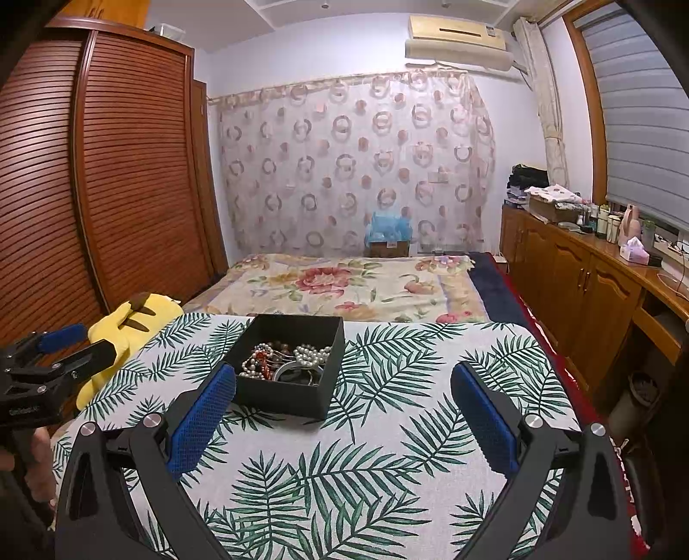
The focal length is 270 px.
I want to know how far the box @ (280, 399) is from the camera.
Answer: The depth is 0.26 metres.
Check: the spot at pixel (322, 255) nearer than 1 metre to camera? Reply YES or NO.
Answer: NO
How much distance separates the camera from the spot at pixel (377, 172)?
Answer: Looks like 1.95 metres.
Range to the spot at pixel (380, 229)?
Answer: It's 2.07 metres away.
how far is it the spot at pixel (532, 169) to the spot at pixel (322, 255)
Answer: It comes to 1.93 metres.
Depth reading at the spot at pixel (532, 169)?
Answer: 1.49 metres, roughly.
